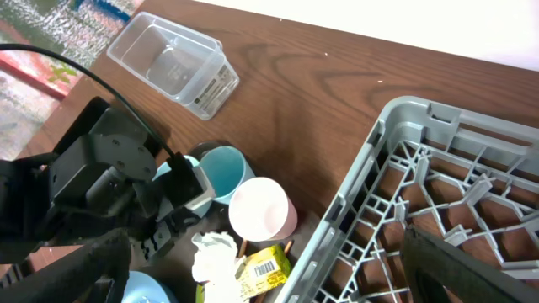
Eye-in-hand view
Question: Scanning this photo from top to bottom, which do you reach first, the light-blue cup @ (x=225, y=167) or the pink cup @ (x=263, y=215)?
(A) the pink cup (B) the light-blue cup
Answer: (B) the light-blue cup

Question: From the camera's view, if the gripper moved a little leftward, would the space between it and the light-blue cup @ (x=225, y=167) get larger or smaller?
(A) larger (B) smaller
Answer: (B) smaller

